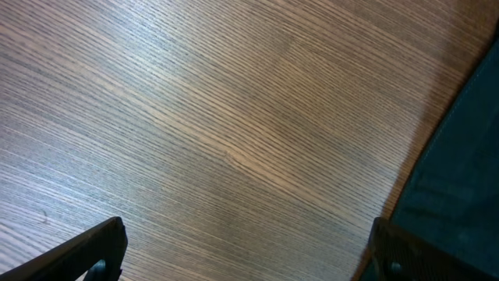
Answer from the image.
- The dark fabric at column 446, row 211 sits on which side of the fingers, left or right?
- Right for the dark fabric.
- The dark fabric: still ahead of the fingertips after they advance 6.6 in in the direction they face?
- no
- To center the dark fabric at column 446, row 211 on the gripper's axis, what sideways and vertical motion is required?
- It's 6.3 in right and 2.7 in down in the gripper's frame.
